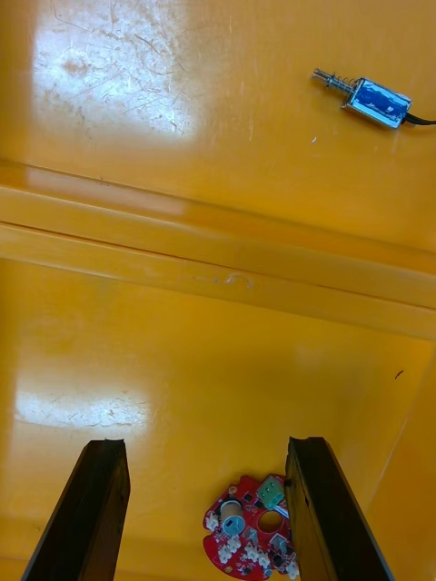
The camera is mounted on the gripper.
**Work out how far the spot at pixel <92, 260> is from the camera's viewpoint. Answer in centimeters. Number only.**
15.2

**Compare the depth of the spot at pixel <31, 264> and the spot at pixel <123, 423>; which is closer to the camera?**
spot at pixel <31, 264>

**Estimate depth: the spot at pixel <108, 344>. Answer in centimeters. Number only.**
23.3

**Judge whether the spot at pixel <224, 457> lies more than 35cm away from the camera. Reply YES or NO.**
NO.

